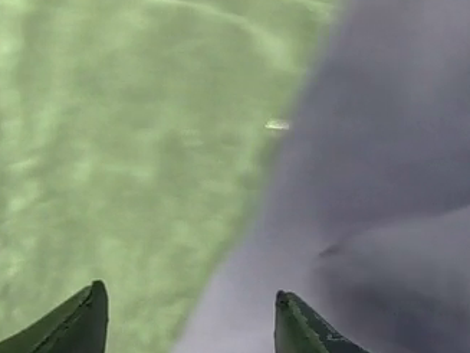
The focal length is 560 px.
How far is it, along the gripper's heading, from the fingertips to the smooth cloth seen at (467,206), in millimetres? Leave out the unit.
42
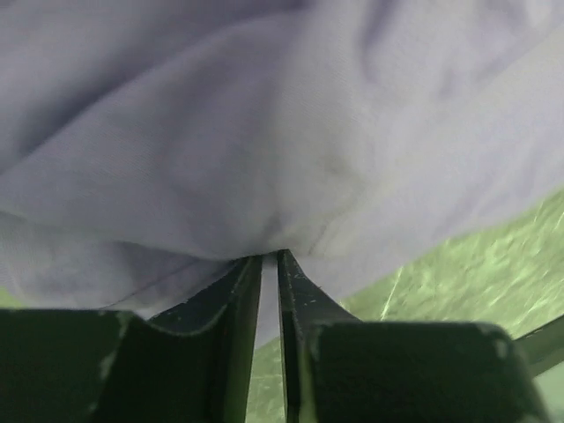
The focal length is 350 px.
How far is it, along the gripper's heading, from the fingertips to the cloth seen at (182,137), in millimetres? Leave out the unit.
7
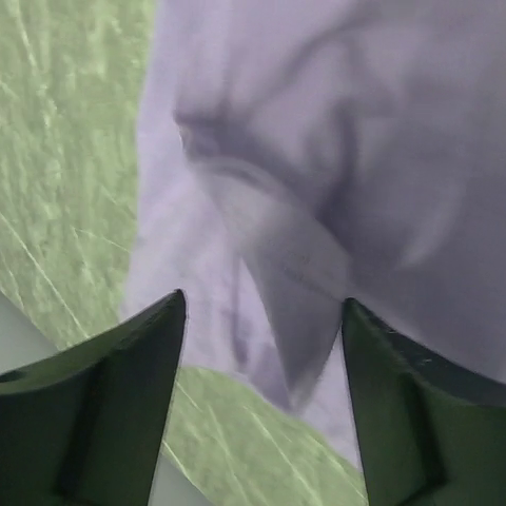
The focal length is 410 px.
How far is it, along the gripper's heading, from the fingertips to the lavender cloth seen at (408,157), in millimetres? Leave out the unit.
37
